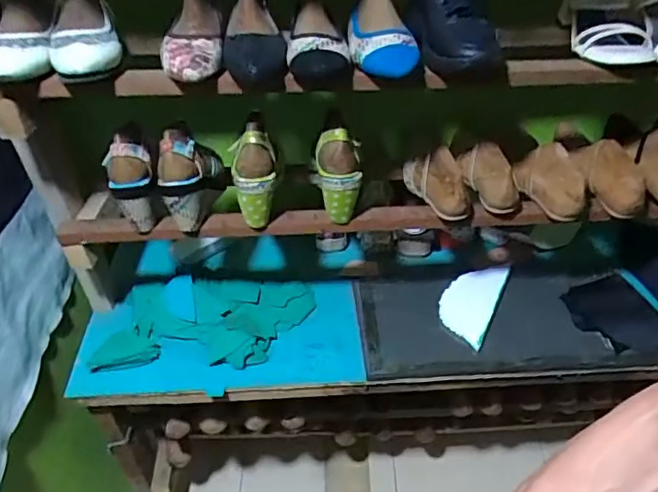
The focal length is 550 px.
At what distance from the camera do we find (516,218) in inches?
35.28

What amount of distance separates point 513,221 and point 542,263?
33.4cm

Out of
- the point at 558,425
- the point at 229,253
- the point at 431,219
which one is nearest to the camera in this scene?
the point at 431,219

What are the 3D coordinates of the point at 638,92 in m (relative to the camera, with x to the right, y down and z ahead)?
(0.639, -0.319, 1.129)

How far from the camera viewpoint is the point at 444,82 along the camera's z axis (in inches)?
29.09

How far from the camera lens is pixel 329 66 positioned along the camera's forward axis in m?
0.684

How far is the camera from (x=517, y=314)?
3.419 ft

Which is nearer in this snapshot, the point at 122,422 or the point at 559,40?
the point at 559,40

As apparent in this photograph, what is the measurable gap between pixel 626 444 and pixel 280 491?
4.012 ft

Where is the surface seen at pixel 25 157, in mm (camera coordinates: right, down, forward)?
(-465, -135, 838)

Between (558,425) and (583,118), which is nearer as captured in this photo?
(583,118)

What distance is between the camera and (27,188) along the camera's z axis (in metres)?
0.905

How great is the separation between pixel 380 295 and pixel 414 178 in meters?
0.258

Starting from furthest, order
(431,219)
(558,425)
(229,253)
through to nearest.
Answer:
(558,425) > (229,253) > (431,219)

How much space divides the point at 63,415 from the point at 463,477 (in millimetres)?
1009

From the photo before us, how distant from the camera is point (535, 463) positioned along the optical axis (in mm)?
1486

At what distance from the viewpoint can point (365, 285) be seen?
1112 millimetres

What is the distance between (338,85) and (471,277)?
1.775ft

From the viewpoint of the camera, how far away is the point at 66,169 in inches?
37.23

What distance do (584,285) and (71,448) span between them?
1066 millimetres

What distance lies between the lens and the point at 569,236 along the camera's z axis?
122.1 cm

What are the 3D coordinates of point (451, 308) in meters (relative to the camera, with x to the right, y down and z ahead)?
(0.235, 0.120, 1.054)

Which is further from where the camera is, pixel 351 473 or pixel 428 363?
pixel 351 473
